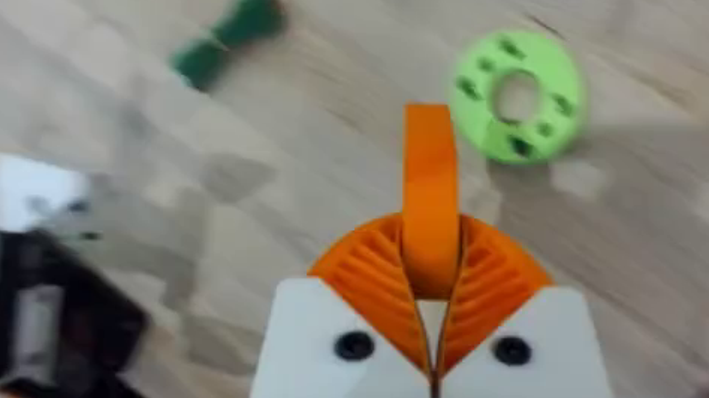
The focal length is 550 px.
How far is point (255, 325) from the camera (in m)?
0.461
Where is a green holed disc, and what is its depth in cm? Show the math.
Pixel: (515, 142)
Edges: (450, 96), (585, 96)
Span in pixels = 585 − 450 = 135 px
Physical span ≈ 9.1 cm
Depth = focal length × physical span ÷ span in pixels = 550 × 9.1 ÷ 135 = 37.1 cm
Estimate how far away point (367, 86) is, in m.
0.416
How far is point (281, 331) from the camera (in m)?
0.140
